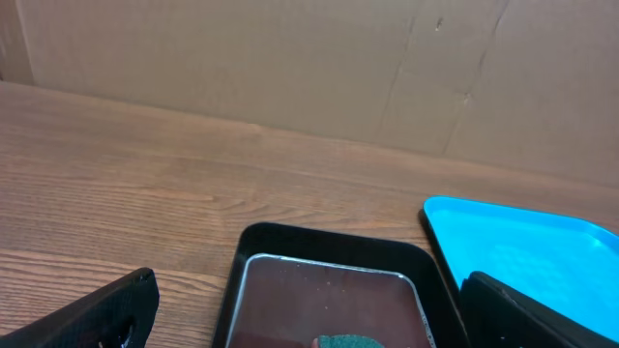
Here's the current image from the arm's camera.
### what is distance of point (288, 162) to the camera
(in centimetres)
Maybe 50.2 centimetres.

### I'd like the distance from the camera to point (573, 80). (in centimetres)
I'd estimate 57.5 centimetres.

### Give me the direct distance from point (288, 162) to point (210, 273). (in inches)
It comes to 9.6 inches.

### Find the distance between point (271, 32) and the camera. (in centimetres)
I'd say 53.6 centimetres.

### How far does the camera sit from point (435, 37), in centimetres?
About 54.0 centimetres.

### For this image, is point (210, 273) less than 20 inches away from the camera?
Yes

